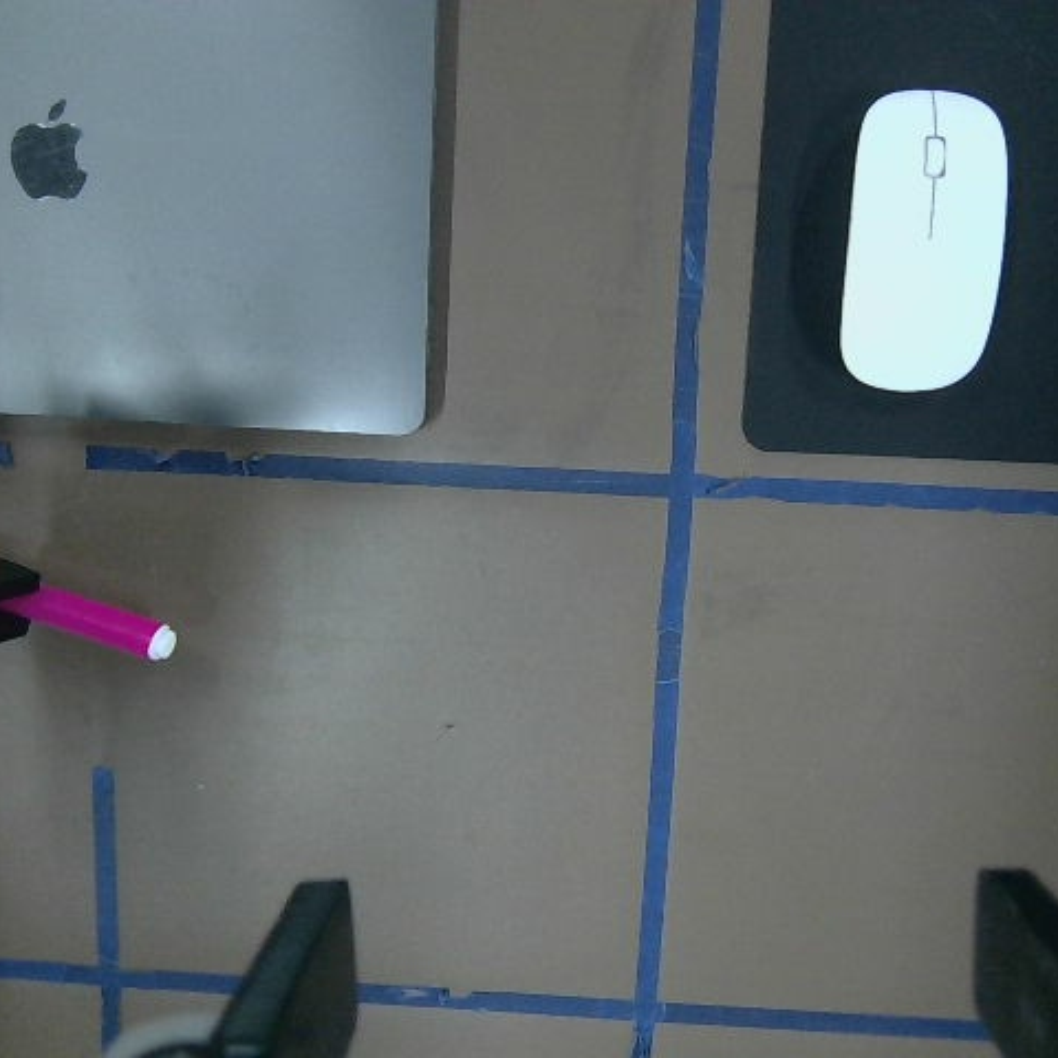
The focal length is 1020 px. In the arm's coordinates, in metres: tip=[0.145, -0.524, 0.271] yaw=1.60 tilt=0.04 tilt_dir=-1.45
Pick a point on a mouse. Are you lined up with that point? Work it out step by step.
Mouse: pixel (933, 153)
Spot straight below the gripper: (639, 603)
Error right in the picture ≈ 0.112 m
Error up in the picture ≈ 0.175 m
Picture right, in the arm's axes = (cos(yaw), sin(yaw)) = (cos(1.60), sin(1.60)) = (-0.029, 1.000)
Picture up, in the arm's axes = (-sin(yaw), cos(yaw)) = (-1.000, -0.029)
Move = error right × picture right + error up × picture up = 0.112 × (-0.029, 1.000) + 0.175 × (-1.000, -0.029) = (-0.178, 0.107) m
Goal = tip + move = (0.145, -0.524) + (-0.178, 0.107) = (-0.033, -0.417) m
Length of the move = √((-0.178)² + 0.107²) = 0.208 m
Lined up (within 0.02 m)? 0.208 ≥ 0.02, so no
